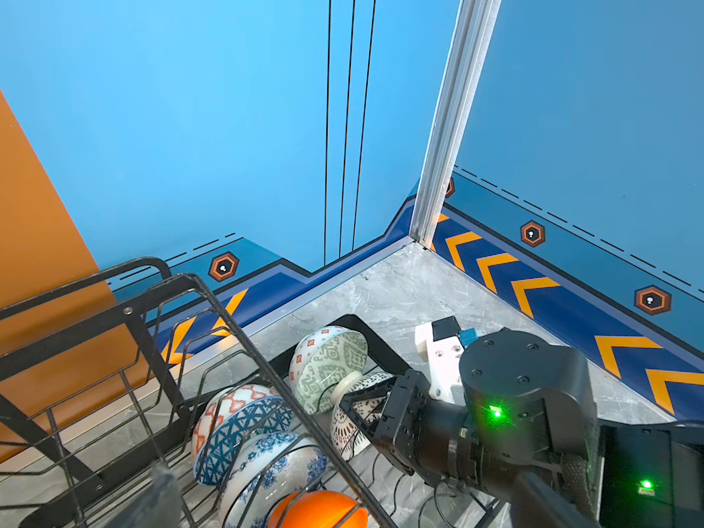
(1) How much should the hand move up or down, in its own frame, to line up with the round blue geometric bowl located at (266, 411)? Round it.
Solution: 0.17 m down
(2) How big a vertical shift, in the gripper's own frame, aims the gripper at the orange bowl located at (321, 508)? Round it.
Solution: 0.20 m down
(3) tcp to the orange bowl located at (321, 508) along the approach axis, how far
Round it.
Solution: 0.13 m
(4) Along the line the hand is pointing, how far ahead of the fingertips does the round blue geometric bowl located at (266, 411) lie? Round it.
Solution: 0.21 m
